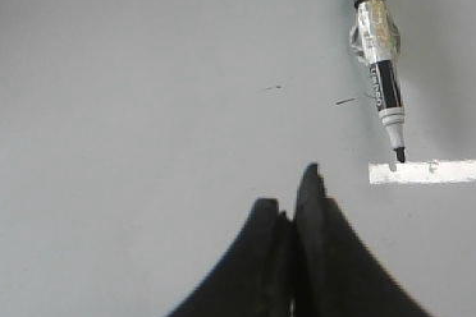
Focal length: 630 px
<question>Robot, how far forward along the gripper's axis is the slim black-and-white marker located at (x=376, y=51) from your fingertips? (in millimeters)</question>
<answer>247 mm</answer>
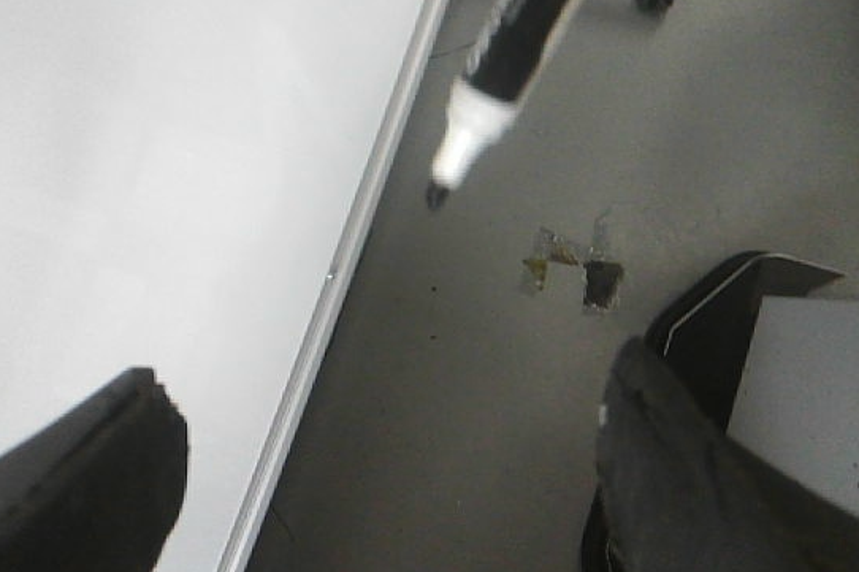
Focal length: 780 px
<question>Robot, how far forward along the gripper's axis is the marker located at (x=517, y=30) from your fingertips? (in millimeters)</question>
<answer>64 mm</answer>
